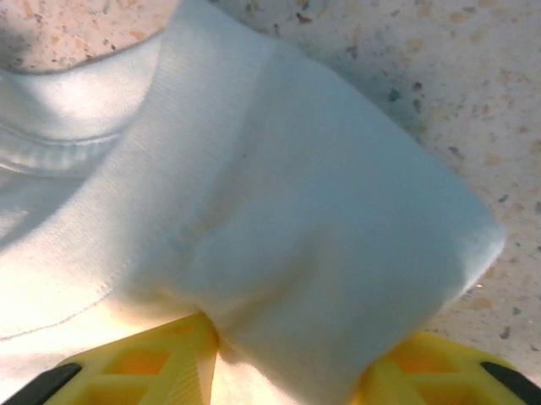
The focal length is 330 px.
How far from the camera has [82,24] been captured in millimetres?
82

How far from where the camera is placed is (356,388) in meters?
0.075

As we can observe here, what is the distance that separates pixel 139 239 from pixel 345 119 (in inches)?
2.46

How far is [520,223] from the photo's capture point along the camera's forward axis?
0.072 metres

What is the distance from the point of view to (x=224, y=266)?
0.080 m

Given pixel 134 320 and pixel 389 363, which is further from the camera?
pixel 134 320

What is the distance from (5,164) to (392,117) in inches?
4.45

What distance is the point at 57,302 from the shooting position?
11.3cm

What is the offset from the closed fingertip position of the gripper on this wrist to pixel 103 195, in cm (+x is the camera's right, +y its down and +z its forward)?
(-5.0, -3.8, 0.2)

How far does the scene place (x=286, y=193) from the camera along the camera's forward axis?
0.076 metres

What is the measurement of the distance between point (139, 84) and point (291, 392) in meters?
0.088

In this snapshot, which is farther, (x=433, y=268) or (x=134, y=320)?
(x=134, y=320)

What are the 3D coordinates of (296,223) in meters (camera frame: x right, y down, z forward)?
(0.006, 0.004, 0.075)

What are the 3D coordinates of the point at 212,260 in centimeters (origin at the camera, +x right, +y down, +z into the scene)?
(-1.5, 1.4, 8.2)

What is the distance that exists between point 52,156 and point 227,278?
2.55 inches

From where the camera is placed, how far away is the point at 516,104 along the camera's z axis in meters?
0.066

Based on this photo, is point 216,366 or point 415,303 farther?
point 216,366

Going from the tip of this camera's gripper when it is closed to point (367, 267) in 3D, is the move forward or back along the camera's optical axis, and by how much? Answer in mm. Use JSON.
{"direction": "back", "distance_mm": 21}

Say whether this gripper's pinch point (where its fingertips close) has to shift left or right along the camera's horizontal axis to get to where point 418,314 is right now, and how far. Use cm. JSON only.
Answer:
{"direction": "right", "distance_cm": 3.1}

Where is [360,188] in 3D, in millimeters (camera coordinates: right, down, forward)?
(19, -4, 71)

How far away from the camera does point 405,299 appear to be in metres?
0.072

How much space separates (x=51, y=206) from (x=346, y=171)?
3.52 inches

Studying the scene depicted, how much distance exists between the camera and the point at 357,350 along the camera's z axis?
0.073 meters

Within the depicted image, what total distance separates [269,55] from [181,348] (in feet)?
0.221

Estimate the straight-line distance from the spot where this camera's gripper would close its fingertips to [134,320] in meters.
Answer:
0.042
